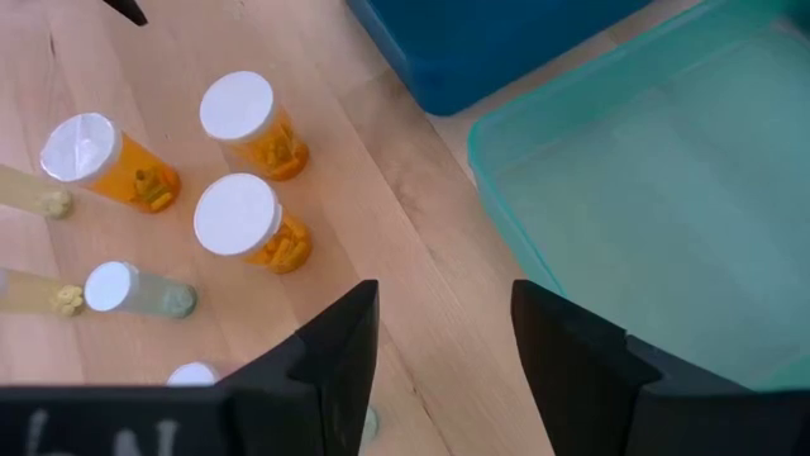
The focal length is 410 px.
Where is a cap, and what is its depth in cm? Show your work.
Pixel: (80, 152)
Edge pixels: (53, 177), (110, 120)
Size in pixels = sqrt((110 - 53)^2 + (177 - 120)^2) = 81 px
Real size: about 4.3 cm
Distance from the camera = focal length * real size / size in pixels = 410 * 4.3 / 81 = 21.8 cm
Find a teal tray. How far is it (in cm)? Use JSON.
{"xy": [639, 164], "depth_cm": 25.1}
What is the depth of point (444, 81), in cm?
23.8
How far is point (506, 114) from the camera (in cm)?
20.5
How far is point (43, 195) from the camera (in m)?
0.29
